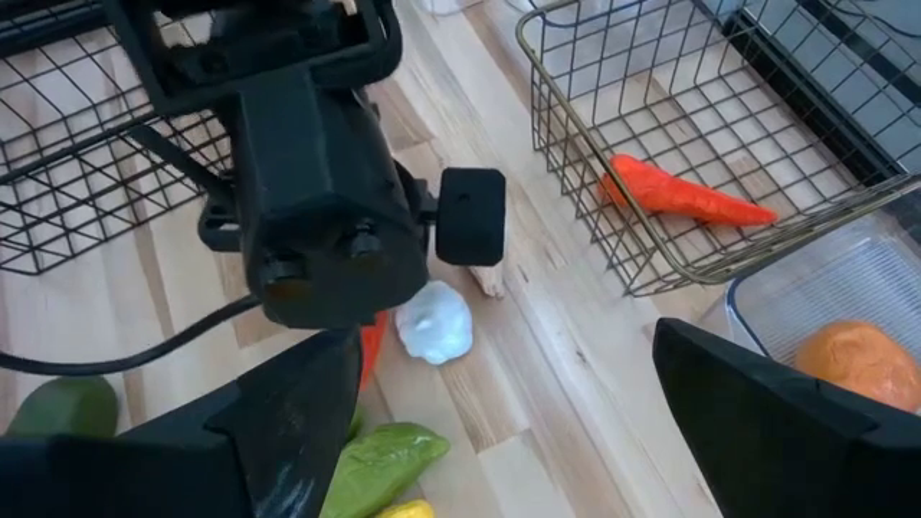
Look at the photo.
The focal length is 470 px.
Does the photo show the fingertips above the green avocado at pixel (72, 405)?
Yes.
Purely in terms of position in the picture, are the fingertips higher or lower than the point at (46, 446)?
Higher.
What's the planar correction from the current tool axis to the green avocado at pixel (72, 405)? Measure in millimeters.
272 mm left / 141 mm down.
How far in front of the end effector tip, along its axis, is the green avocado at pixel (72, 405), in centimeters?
15.8 cm.
